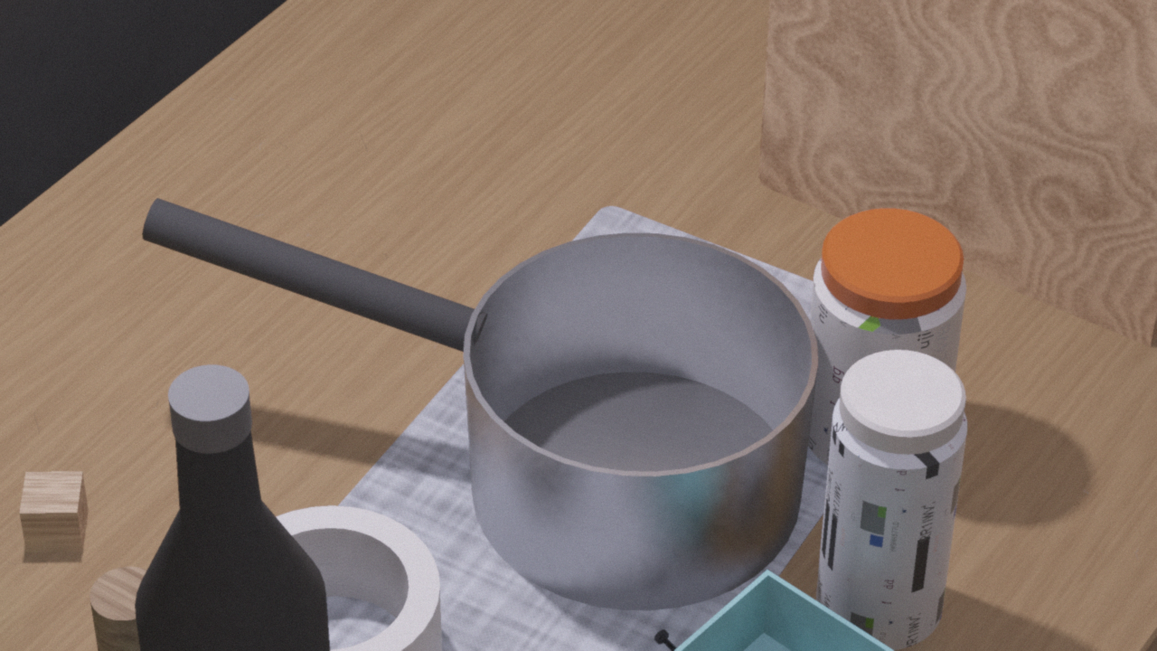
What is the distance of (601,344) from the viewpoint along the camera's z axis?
1.534m

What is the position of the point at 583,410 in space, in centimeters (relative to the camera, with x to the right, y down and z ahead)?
(0.3, 4.4, 152.8)

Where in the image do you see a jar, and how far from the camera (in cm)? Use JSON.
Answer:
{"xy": [892, 495], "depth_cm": 133.8}

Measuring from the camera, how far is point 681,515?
4.557 feet

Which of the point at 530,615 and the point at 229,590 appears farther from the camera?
the point at 530,615

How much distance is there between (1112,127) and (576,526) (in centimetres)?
34.7

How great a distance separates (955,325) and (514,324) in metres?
0.219

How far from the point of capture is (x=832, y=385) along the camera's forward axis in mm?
1462

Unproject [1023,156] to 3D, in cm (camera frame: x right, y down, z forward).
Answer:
(23.1, -8.7, 154.5)

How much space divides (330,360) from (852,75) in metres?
0.314

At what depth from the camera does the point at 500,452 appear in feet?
4.605

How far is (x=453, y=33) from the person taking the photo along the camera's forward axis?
5.798ft

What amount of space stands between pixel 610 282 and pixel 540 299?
0.127 feet

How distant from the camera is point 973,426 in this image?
5.016 ft

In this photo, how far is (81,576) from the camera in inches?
57.01

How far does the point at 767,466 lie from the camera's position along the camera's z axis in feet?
4.585

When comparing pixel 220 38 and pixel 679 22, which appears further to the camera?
pixel 220 38

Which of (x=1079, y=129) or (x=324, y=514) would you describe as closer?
(x=324, y=514)
